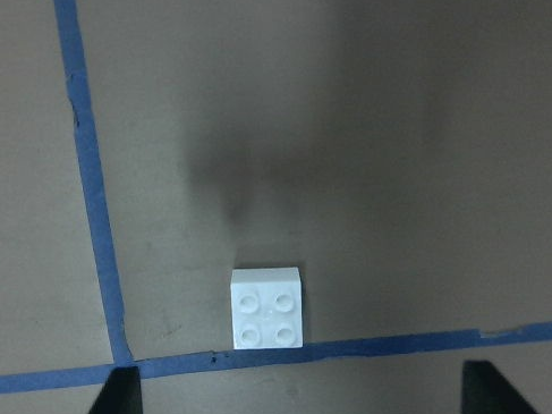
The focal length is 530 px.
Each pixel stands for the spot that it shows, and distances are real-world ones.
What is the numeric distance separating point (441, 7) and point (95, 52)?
13.7 centimetres

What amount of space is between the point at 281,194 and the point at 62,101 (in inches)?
3.84

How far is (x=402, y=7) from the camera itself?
203mm

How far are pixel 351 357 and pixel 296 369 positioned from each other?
0.083ft

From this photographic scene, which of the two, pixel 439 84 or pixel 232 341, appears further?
pixel 232 341

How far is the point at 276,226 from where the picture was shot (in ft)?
0.731

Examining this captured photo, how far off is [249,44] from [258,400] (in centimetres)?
15.6

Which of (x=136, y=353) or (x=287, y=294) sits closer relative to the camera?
(x=287, y=294)

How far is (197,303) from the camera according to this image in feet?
0.756

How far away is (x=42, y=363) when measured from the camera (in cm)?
23.7

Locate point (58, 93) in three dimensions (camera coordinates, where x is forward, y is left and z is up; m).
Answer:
(0.209, 0.089, 0.046)

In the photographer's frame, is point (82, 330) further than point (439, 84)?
Yes

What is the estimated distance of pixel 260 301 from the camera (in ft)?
0.702

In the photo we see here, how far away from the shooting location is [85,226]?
22.2 cm

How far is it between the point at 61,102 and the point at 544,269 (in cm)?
21.3

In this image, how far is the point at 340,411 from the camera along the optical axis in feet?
0.795

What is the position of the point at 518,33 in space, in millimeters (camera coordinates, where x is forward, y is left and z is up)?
(206, -94, 68)

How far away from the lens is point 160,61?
8.15 inches

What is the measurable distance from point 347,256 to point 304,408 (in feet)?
0.243

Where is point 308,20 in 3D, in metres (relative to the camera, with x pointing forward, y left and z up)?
(0.204, -0.013, 0.073)

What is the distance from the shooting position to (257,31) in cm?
20.4
